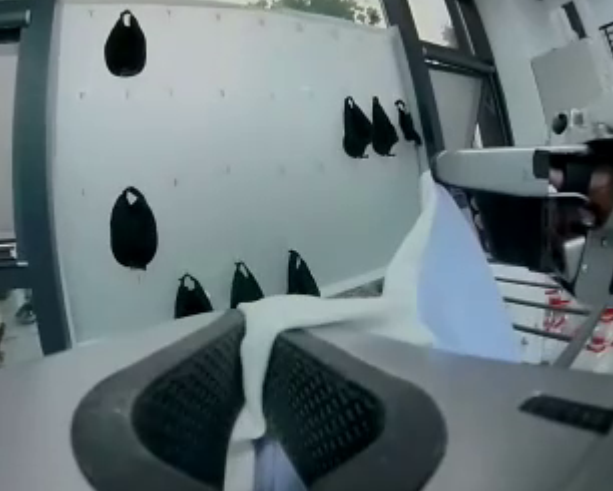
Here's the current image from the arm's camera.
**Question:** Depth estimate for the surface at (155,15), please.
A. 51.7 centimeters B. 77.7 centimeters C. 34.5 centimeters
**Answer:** B

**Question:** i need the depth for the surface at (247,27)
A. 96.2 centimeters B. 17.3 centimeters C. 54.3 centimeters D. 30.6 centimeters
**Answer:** A

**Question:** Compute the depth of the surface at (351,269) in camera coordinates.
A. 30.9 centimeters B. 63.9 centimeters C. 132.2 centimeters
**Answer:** C

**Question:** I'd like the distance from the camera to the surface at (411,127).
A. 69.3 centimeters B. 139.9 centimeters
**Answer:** B

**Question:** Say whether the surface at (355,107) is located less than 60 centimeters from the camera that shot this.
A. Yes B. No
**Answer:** B

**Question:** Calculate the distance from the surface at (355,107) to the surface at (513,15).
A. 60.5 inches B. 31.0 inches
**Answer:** A

